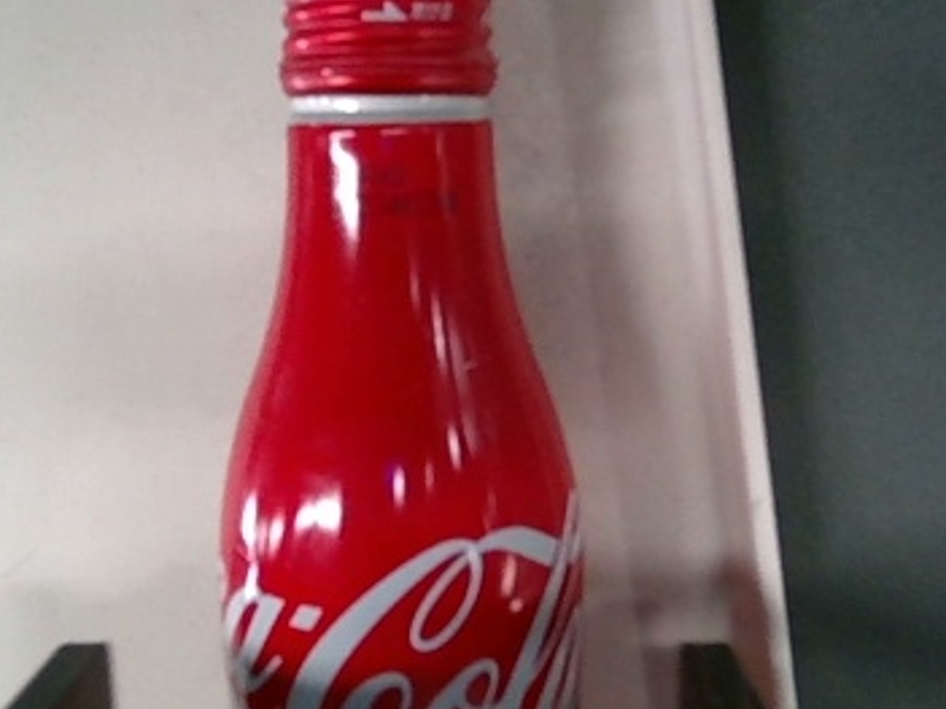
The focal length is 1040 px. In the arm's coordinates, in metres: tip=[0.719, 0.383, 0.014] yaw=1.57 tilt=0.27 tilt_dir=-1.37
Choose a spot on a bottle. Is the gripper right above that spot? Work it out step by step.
Bottle: at (397, 586)
Spot straight below the gripper: (383, 671)
Error right in the image ~ 0.008 m
Error up in the image ~ 0.021 m
Image right, in the arm's axes = (cos(yaw), sin(yaw)) = (cos(1.57), sin(1.57)) = (0.001, 1.000)
Image up, in the arm's axes = (-sin(yaw), cos(yaw)) = (-1.000, 0.001)
Move = error right * image right + error up * image up = 0.008 * (0.001, 1.000) + 0.021 * (-1.000, 0.001) = (-0.021, 0.008) m
New position = tip + move = (0.719, 0.383) + (-0.021, 0.008) = (0.698, 0.391) m
Length of the move = sqrt((-0.021)**2 + 0.008**2) = 0.022 m
Lined up (within 0.02 m)? 0.022 >= 0.02, so no
